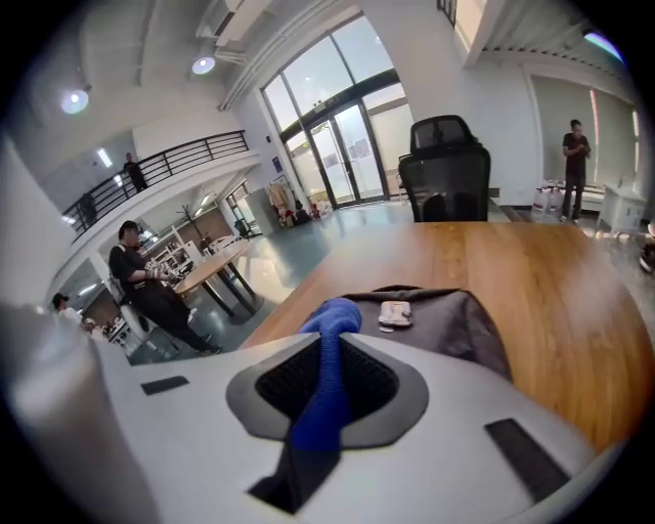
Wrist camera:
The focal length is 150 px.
Query: Compared to pixel [346, 249], how much farther from the lens is pixel [268, 271] (feet)?
Result: 6.5
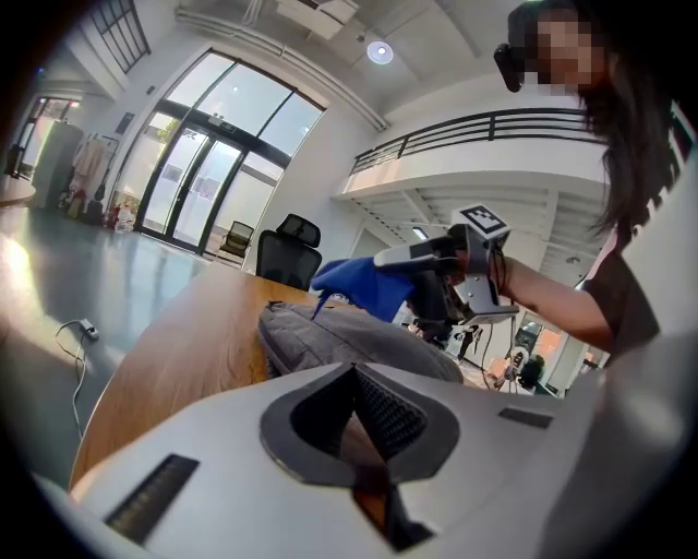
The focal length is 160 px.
Query: Compared to pixel [472, 155], how much farther from the lens is pixel [226, 235] (feet)?
Result: 5.0
